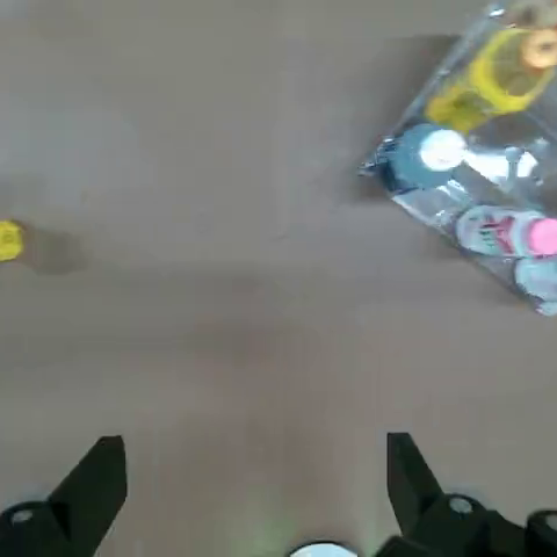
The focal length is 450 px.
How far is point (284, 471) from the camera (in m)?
0.73
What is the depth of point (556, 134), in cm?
52.8
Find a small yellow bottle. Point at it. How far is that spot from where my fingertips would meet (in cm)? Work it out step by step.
Where the fingertips would meet: pixel (260, 437), depth ≈ 15.6 cm
Small yellow bottle: pixel (513, 69), depth ≈ 35.5 cm
Forward = object depth - fingertip depth = 35.5 - 15.6 = 19.9 cm
Right of the fingertips ≈ 19.1 cm
Down from the fingertips ≈ -22.3 cm
Distance = √(forward² + right² + down²) = √(19.9² + 19.1² + (-22.3)²) = 35.5 cm
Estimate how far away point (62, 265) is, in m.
0.69
